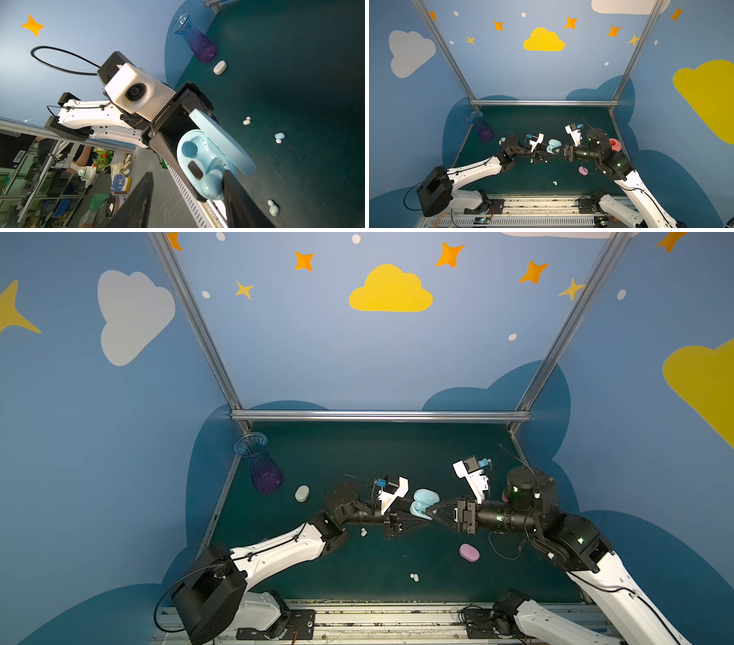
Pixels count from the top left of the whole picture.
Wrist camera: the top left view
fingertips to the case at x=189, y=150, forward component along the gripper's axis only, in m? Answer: 0.025 metres.
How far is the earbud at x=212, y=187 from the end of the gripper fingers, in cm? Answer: 1.7 centimetres.
